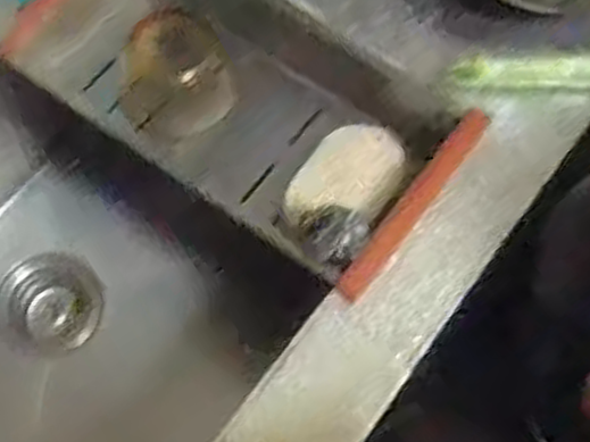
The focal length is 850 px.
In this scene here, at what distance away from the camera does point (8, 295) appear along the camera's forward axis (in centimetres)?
83.3

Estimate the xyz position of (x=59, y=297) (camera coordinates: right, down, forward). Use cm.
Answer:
(-24.3, 7.9, 85.1)

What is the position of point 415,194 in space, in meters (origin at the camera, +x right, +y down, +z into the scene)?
(0.098, -0.021, 0.716)

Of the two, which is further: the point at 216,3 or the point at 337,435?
the point at 216,3

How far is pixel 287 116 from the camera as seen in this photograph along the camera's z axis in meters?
0.778

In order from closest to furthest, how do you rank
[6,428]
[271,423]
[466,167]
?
[271,423], [466,167], [6,428]

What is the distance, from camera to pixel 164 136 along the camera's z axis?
77.2 centimetres

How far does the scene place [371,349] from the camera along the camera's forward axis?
2.093 ft

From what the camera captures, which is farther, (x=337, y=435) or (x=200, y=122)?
(x=200, y=122)

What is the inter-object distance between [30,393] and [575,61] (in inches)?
23.35

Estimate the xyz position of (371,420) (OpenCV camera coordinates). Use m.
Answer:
(0.054, 0.146, 0.623)

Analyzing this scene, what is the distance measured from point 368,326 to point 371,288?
0.031m

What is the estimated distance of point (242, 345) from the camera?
2.874 ft

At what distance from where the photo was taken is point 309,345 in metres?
0.630

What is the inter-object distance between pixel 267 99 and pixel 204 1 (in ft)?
0.367

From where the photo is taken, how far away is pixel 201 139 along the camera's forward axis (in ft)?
2.536

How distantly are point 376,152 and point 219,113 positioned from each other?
0.149 metres

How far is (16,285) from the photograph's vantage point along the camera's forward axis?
0.837 metres

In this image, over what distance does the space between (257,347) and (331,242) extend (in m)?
0.256

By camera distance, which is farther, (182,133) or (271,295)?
(271,295)

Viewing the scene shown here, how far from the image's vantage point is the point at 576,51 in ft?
2.469

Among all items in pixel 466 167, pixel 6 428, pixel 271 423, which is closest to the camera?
pixel 271 423

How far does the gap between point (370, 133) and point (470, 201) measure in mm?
106
